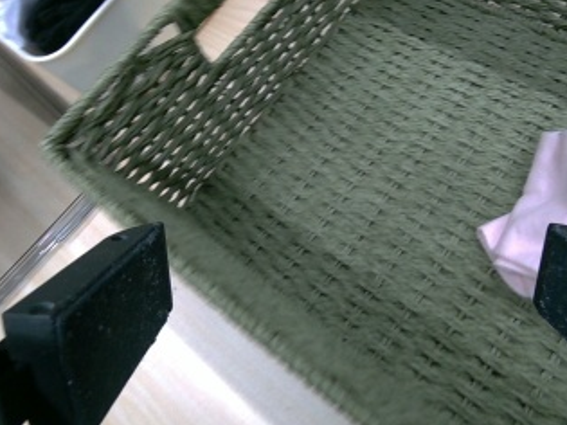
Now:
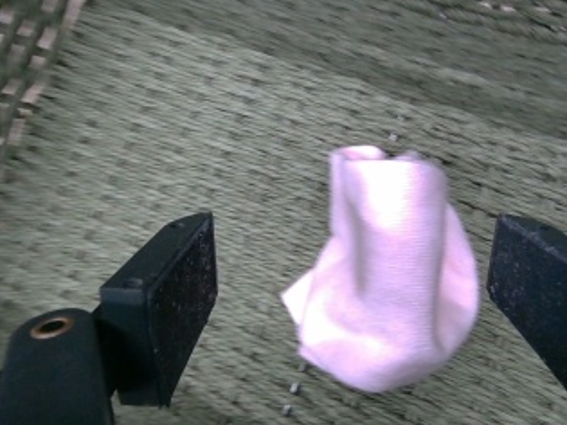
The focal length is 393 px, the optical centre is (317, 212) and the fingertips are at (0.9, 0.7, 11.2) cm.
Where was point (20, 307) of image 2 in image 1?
[261, 201]
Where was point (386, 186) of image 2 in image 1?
out of view
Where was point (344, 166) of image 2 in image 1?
out of view
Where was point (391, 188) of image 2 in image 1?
out of view
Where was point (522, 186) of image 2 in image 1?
out of view
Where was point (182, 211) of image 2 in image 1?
[402, 159]
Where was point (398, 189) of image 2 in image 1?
out of view
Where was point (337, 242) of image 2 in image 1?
[533, 195]
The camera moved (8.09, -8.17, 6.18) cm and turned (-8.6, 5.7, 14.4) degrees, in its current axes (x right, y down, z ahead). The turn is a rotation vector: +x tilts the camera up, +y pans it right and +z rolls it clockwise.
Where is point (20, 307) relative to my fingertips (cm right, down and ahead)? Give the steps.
Match in image 1: (261, 201)
Lens distortion: small
Corrected for the turn = (261, 201) rotated by (8.6, -5.7, -14.4) degrees = (211, 161)
Disparity in x = 211 - 20 = 191 px
Pixels from centre = 211 - 317 = -106 px
Depth = (focal length · move right - pixels from centre · move ahead) / disparity = (393 · 8.09 - (-106) · 6.18) / 191 = (3179.37 - (-655.08)) / 191 = 3834.45 / 191 = 20.1 cm
Right of the camera ≈ -15.4 cm
Down from the camera ≈ 4.9 cm
Offset = (right, down, depth) - fingertips = (-15.4, 4.9, 20.1) - (0.9, 0.7, 11.2) = (-16.3, 4.2, 8.9) cm
Between the fingers? no
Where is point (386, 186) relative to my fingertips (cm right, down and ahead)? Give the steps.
Match in image 1: out of view, so can't triangulate
Depth by eye ≈ 12.0 cm
Right of the camera = (x - centre x) · depth / focal length = (386 - 317) · 12.0 / 393 = 2.1 cm
Down from the camera = (y - centre y) · depth / focal length = (186 - 212) · 12.0 / 393 = -0.8 cm
Offset = (right, down, depth) - fingertips = (2.1, -0.8, 12.0) - (0.9, 0.7, 11.2) = (1.2, -1.5, 0.8) cm
Between the fingers? maybe
